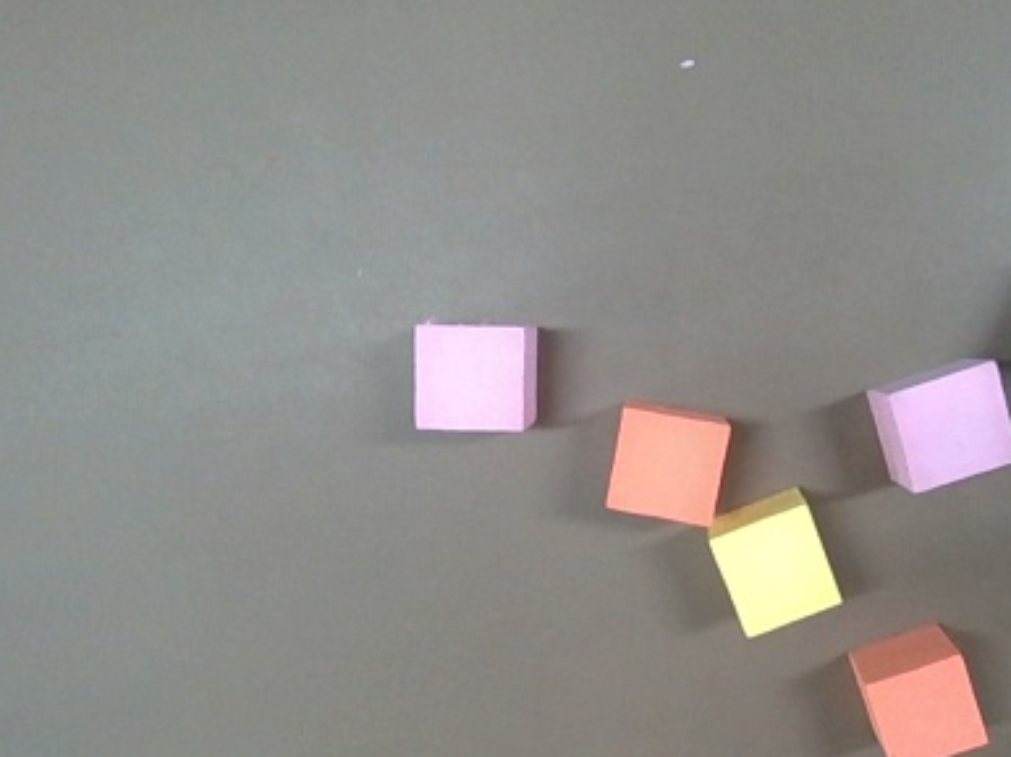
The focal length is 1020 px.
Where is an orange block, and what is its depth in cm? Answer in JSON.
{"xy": [912, 677], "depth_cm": 59.4}
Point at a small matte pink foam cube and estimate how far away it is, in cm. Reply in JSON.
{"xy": [946, 428], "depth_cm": 57.5}
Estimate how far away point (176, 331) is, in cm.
63.0
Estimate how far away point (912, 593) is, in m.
0.652
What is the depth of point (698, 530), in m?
0.647
